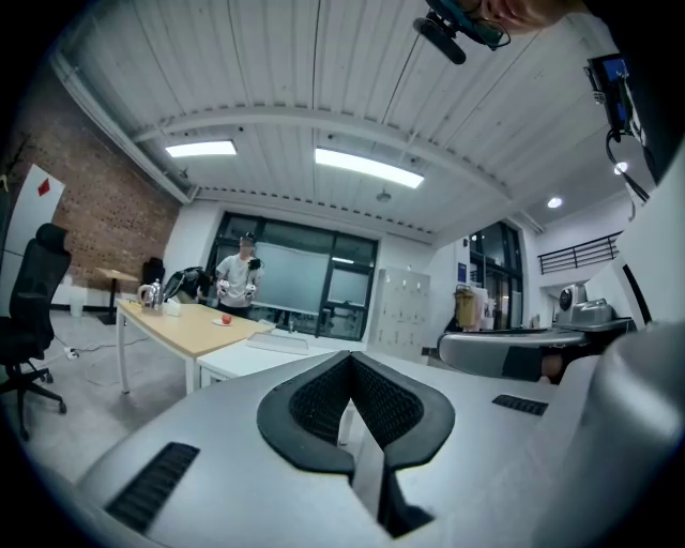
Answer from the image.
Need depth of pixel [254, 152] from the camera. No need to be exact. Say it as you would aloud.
One hundred eighty centimetres

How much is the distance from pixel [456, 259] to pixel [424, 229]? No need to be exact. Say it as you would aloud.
One hundred sixteen centimetres

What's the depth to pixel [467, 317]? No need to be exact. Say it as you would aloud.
Two hundred sixty-six centimetres

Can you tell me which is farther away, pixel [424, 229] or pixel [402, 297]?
Pixel [424, 229]

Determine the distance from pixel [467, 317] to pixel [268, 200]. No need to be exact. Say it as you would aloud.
Four hundred fifty-two centimetres

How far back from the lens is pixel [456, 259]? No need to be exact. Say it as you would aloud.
Three hundred forty-five centimetres

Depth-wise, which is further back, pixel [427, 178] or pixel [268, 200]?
Pixel [268, 200]

